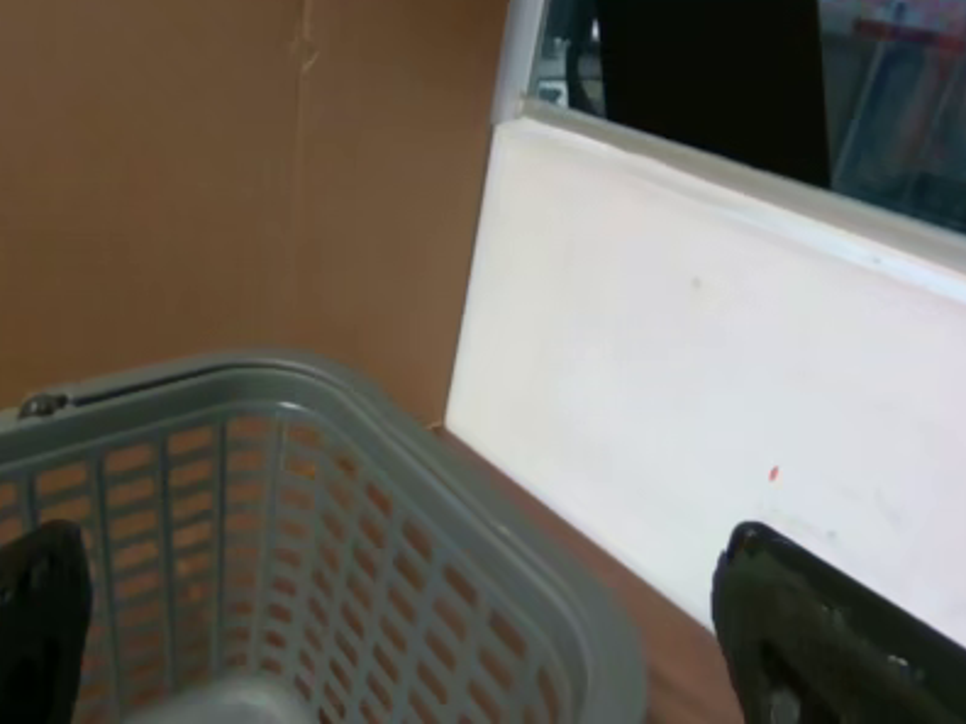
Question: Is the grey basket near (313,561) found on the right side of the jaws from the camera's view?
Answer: Nope.

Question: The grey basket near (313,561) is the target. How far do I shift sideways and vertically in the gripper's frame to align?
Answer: Left: 0.052m and down: 0.296m.

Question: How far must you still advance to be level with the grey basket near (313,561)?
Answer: Approx. 0.293m.

